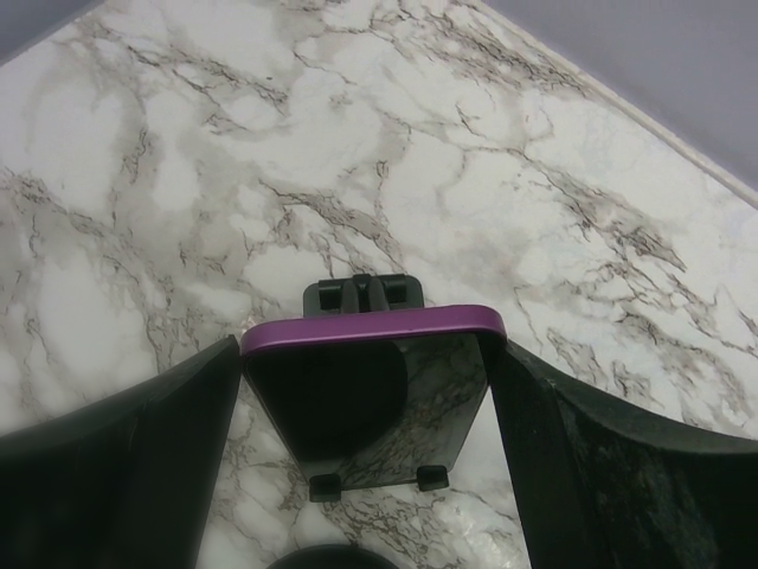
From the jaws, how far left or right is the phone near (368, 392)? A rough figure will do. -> Best guess: 2 mm right.
